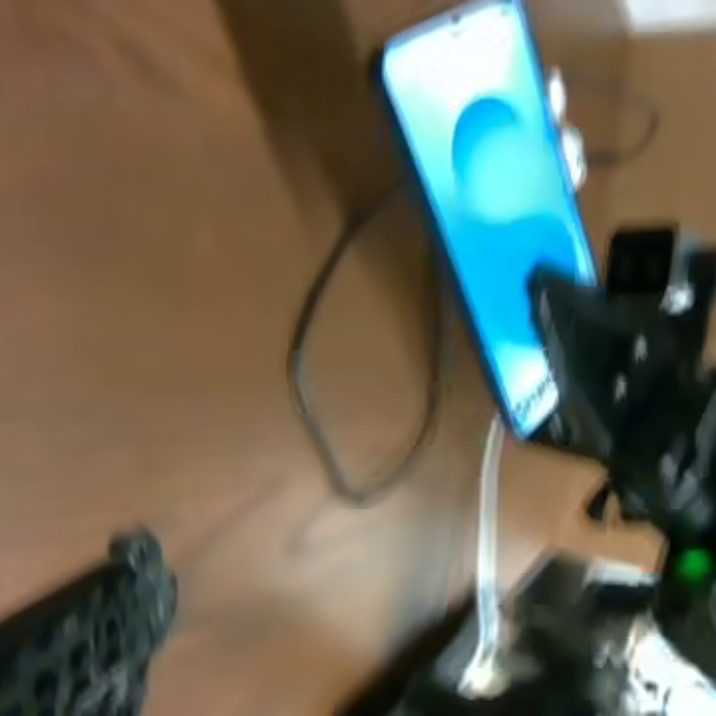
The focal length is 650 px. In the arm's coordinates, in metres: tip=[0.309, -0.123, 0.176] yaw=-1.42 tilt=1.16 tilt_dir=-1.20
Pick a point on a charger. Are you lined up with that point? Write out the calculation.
Charger: pixel (299, 358)
Where the gripper would land if lowered vertically: left of the image
Gap right in the image: about 0.207 m
Gap up in the image: about -0.036 m
Image right, in the arm's axes = (cos(yaw), sin(yaw)) = (cos(-1.42), sin(-1.42)) = (0.150, -0.989)
Image up, in the arm's axes = (-sin(yaw), cos(yaw)) = (0.989, 0.150)
Move = gap right * image right + gap up * image up = 0.207 * (0.150, -0.989) + (-0.036) * (0.989, 0.150) = (-0.005, -0.210) m
New position = tip + move = (0.309, -0.123) + (-0.005, -0.210) = (0.304, -0.333) m
Length of the move = sqrt((-0.005)^2 + (-0.210)^2) = 0.210 m
Lined up (within 0.02 m)? 0.210 >= 0.02, so no
